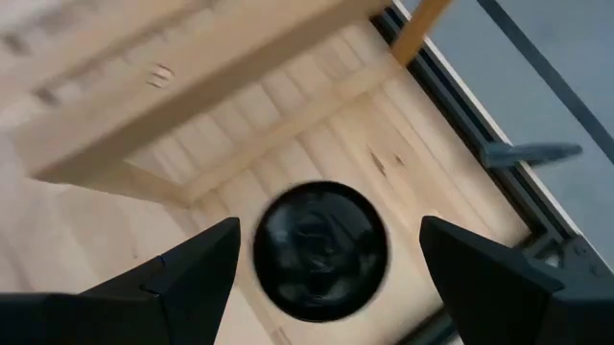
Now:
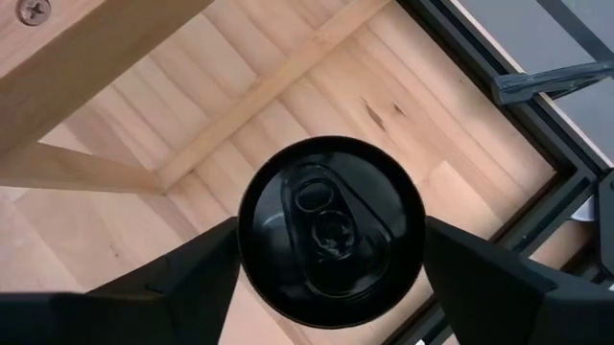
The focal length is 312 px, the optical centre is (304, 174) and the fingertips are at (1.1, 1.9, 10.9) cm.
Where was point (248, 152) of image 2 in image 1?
[264, 180]
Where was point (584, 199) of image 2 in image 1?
[549, 255]
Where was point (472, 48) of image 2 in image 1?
[467, 117]
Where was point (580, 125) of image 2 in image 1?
[554, 193]
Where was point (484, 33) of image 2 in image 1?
[477, 105]
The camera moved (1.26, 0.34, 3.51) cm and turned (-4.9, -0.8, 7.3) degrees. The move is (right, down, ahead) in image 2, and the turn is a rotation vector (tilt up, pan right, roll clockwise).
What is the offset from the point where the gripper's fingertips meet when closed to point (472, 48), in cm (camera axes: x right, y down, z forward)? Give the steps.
In image 1: (467, 117)
Lens distortion: small
With the camera's turn undone = (467, 117) rotated by (4.9, 0.8, -7.3) degrees = (466, 67)
Disparity in y = 67 - 48 = 19 px
Pixels from centre = 67 - 174 = -107 px
Depth = (focal length · move down - pixels from centre · move ahead) / disparity = (312 · 0.34 - (-107) · 3.51) / 19 = (106.08 - (-375.57)) / 19 = 481.65 / 19 = 25.3 cm
Right of the camera ≈ 13.8 cm
Down from the camera ≈ -10.4 cm
From the fingertips = (right, down, depth) - fingertips = (13.8, -10.4, 25.3) - (1.1, 1.9, 10.9) = (12.7, -12.3, 14.4) cm
Between the fingers? no
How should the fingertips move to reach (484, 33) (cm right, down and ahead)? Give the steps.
In image 1: (477, 105)
Lens distortion: small, but the parallax is too slight for a reliable depth
Depth by eye ≈ 24.6 cm
Right of the camera ≈ 14.4 cm
Down from the camera ≈ -11.3 cm
From the fingertips = (right, down, depth) - fingertips = (14.4, -11.3, 24.6) - (1.1, 1.9, 10.9) = (13.3, -13.2, 13.7) cm
Between the fingers? no
